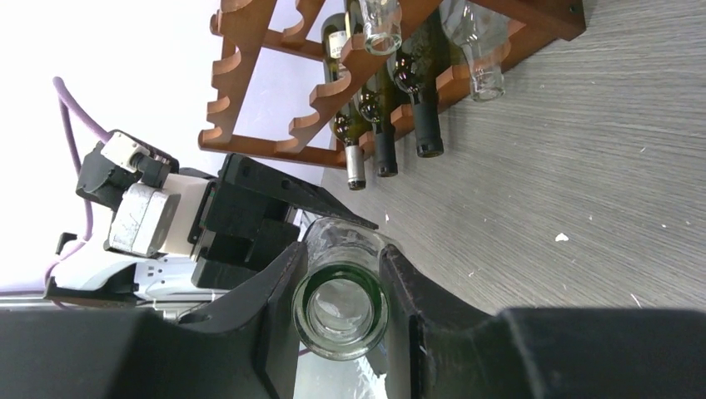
Query: Does the wine rack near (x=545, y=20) lie on the left-hand or right-hand side of the gripper?
Result: right
Query: Does the wine bottle near (x=375, y=99) lie on the left-hand or right-hand side of the gripper?
Result: right
Query: The wine bottle near (x=375, y=99): still ahead of the fingertips after they advance 210 mm in the direction they face?
Result: yes
